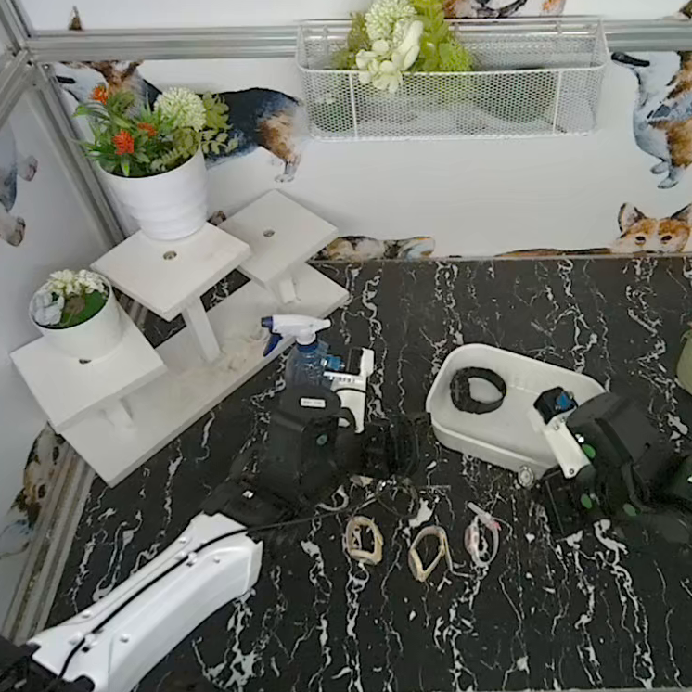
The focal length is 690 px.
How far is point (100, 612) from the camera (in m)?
0.478
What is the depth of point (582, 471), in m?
0.728
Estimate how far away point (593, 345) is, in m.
1.122
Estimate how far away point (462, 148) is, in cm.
110.9
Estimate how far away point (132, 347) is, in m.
0.928
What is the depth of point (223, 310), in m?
1.162
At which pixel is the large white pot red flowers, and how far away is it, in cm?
(151, 155), 85.3 cm
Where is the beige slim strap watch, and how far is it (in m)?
(423, 571), 0.859 m
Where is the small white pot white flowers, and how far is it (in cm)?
(76, 312), 85.9 cm
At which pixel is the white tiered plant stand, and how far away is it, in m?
(208, 292), 0.913 m
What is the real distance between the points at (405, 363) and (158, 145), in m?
0.477
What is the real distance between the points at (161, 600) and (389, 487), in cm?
47.8
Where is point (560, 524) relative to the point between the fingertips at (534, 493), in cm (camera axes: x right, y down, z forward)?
1.1, 0.4, -11.1
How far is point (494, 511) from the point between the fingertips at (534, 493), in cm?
12.9
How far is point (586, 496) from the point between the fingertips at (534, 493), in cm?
13.0
